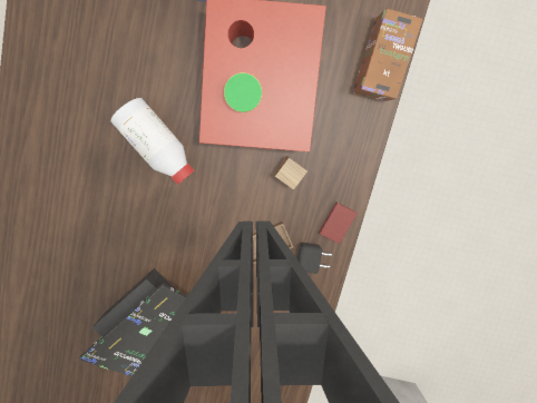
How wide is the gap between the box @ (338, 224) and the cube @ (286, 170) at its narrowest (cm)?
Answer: 7
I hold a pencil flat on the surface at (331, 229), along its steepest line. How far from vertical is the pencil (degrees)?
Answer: 89
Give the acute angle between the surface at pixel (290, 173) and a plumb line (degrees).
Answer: 90
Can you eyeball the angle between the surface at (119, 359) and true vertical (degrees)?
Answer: 66
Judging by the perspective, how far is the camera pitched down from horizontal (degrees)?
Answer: 76
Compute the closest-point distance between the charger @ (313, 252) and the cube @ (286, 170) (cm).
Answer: 9
